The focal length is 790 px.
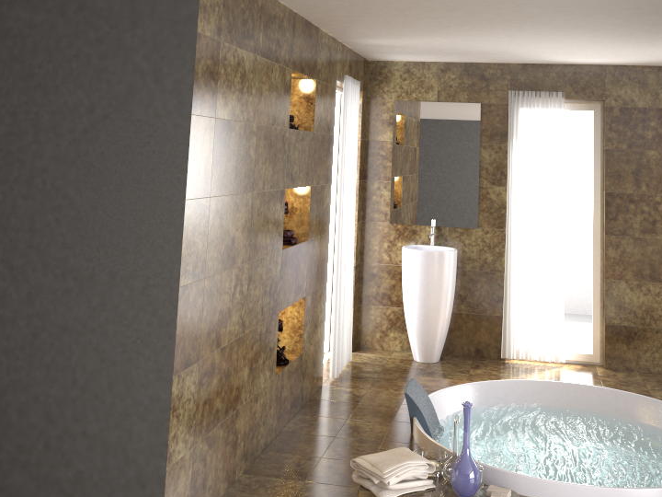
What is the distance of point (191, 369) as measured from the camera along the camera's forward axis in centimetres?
369

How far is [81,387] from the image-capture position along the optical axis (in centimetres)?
360

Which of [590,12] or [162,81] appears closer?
[162,81]

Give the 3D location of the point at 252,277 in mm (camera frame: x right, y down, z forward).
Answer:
(-411, 140, 4369)

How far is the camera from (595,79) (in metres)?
6.56

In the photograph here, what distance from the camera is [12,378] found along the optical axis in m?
3.68

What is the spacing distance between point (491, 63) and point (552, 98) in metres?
0.60

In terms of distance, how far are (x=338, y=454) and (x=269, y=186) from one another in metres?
1.52

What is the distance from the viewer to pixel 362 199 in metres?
7.14

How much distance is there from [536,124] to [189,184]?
161 inches

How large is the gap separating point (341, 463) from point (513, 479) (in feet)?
3.38

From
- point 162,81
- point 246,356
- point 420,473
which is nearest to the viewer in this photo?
point 162,81

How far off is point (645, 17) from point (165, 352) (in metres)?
3.11

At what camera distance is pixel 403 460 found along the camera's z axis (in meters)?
4.02

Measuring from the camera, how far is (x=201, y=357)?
3.79 m

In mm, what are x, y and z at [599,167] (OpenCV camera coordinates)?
(2295, -662, 6730)

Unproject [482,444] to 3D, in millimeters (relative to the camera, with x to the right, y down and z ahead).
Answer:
(846, 1057, 4769)

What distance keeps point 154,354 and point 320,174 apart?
7.79 feet

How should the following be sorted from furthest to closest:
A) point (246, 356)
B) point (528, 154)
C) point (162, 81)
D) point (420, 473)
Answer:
point (528, 154)
point (246, 356)
point (420, 473)
point (162, 81)

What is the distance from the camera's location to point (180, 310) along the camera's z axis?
3.50m

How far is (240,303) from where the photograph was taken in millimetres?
4226

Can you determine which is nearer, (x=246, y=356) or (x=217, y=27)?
(x=217, y=27)

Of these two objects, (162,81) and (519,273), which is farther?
(519,273)
